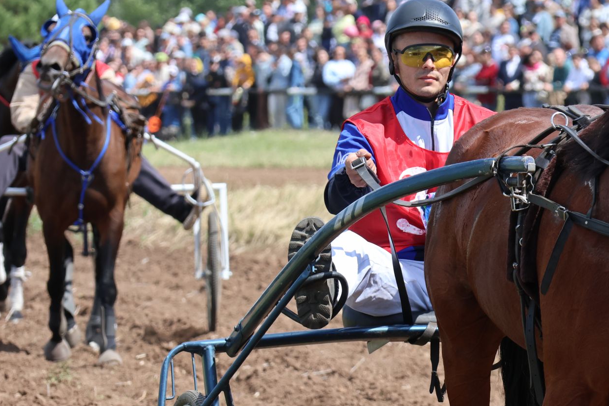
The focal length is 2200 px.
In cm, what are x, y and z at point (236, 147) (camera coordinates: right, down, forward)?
(-103, -85, 3365)

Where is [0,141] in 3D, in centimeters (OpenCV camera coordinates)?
(-242, -49, 1762)

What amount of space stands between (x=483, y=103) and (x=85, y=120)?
628 inches

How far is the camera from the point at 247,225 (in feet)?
72.1

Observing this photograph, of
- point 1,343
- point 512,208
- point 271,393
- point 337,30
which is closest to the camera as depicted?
point 512,208

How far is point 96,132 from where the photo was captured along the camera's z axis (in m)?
14.7

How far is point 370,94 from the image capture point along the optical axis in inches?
1295

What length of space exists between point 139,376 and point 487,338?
620 centimetres

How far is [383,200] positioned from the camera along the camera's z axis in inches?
256

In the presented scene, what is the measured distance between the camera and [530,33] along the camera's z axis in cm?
3109

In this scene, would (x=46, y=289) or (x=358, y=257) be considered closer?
(x=358, y=257)

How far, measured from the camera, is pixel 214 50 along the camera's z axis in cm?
4026

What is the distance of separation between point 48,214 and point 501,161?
9155 millimetres

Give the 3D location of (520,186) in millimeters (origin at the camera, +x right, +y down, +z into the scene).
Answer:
(586, -45, 5964)

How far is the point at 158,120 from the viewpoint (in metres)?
18.5

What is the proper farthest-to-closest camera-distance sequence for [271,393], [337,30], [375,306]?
[337,30], [271,393], [375,306]

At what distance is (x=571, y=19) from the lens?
104 ft

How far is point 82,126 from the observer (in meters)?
14.6

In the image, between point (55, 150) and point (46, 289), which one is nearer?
point (55, 150)

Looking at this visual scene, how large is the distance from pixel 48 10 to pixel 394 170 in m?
68.4

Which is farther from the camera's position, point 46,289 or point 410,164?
point 46,289

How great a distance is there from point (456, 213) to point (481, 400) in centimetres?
66

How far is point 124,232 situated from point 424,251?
15.8m
